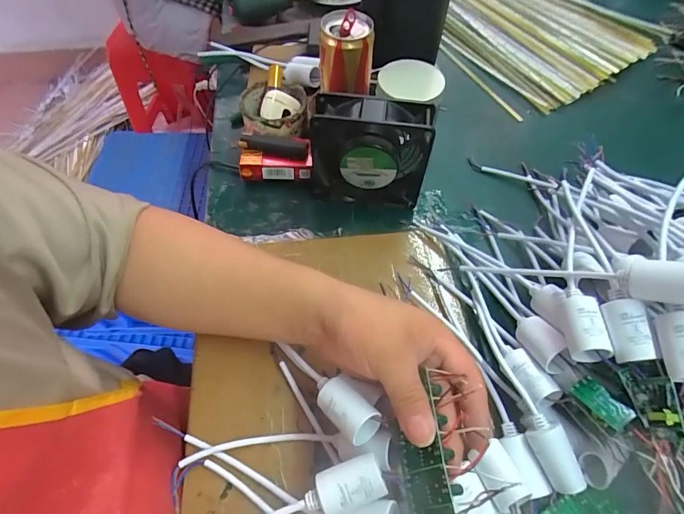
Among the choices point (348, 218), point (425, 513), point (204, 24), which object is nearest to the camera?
point (425, 513)

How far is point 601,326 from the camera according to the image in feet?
0.94

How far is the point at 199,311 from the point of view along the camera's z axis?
1.109ft

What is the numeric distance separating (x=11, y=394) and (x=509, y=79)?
2.162ft

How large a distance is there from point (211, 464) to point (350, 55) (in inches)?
15.72

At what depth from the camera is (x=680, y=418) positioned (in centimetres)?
24.8

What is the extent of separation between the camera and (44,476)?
21.8 cm

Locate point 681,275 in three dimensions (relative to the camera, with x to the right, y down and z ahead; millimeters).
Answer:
(221, 12, 260)

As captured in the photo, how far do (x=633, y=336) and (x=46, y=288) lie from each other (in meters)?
0.40

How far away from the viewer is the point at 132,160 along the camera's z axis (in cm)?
100.2

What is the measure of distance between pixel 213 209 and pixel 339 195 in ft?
0.48

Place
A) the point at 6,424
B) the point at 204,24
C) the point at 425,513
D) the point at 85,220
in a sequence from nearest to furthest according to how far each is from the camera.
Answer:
1. the point at 6,424
2. the point at 425,513
3. the point at 85,220
4. the point at 204,24

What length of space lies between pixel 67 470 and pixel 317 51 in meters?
0.54

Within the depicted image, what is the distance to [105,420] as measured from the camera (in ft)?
0.85

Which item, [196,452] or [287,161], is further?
[287,161]

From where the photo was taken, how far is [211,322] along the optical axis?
34.4cm

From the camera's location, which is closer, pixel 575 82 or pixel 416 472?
pixel 416 472

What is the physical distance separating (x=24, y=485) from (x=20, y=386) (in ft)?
0.16

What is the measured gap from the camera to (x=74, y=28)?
3.959 feet

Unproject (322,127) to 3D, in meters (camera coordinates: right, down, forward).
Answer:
(-0.019, -0.126, 0.388)

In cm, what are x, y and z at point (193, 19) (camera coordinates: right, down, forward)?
(-36.4, -58.1, 97.6)

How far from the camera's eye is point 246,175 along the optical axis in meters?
0.47

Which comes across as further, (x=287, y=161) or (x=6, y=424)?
(x=287, y=161)
